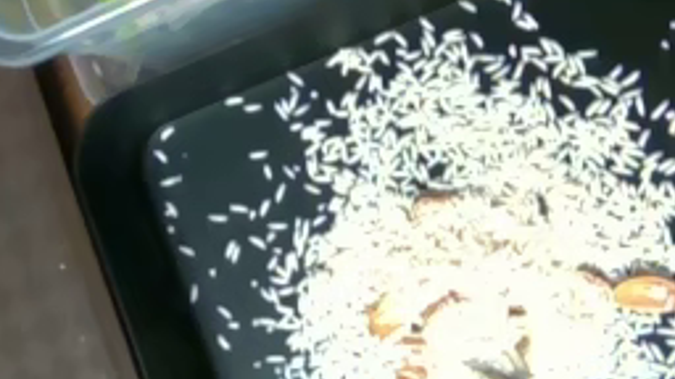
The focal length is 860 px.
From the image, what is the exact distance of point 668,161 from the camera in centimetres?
29.3

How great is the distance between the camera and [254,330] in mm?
311

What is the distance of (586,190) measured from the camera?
29.6cm

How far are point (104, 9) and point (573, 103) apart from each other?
0.16 metres

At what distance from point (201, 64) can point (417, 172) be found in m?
0.08

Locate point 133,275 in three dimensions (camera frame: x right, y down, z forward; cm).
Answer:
(-7.3, 3.0, 29.7)

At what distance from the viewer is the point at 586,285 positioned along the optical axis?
0.969ft

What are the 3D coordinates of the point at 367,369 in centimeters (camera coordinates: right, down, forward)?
(0.9, 6.2, 30.5)

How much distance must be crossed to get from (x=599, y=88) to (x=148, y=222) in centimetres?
16.1

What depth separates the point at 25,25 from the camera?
229 mm

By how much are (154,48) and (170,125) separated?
0.101 feet

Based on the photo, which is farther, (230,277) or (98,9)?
(230,277)

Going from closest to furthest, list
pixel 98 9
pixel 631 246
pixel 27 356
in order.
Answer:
pixel 98 9, pixel 631 246, pixel 27 356

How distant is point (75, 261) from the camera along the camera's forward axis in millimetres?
319

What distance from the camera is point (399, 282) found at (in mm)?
302

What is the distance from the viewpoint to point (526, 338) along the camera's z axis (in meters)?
0.30

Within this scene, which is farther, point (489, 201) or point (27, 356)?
point (27, 356)

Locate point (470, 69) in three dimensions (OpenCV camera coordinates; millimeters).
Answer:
(43, -41, 300)

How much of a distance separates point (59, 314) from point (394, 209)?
0.437ft

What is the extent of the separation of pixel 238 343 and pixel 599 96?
149mm

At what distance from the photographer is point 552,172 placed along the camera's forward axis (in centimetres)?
29.7

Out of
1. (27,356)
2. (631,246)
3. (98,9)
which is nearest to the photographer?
(98,9)

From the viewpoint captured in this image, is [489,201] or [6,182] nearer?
[489,201]
